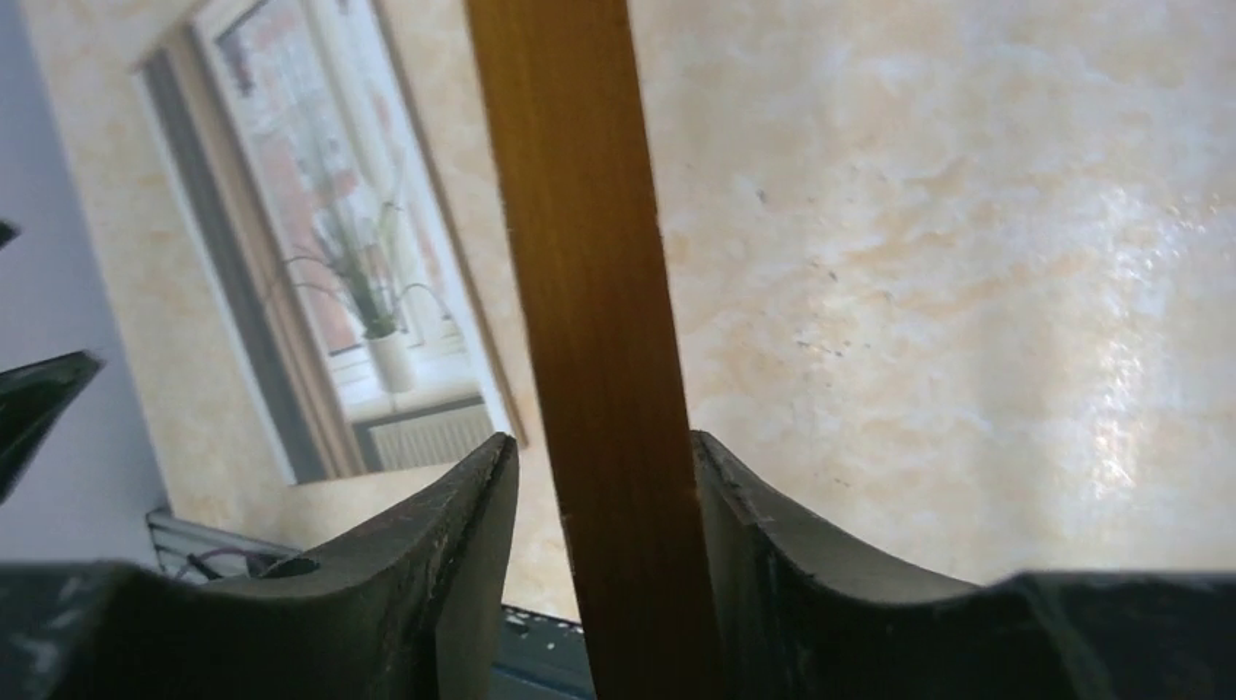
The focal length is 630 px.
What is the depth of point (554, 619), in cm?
49.0
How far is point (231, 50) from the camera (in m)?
0.490
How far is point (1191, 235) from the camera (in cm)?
26.1
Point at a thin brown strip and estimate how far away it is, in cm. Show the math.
Location: (556, 54)
Opposite edges: (533, 358), (674, 336)
Apparent size = sqrt((674 - 533)^2 + (358 - 336)^2) = 143 px
Physical size ≈ 2.4 cm
Depth = focal length * physical size / apparent size = 630 * 2.4 / 143 = 10.6 cm
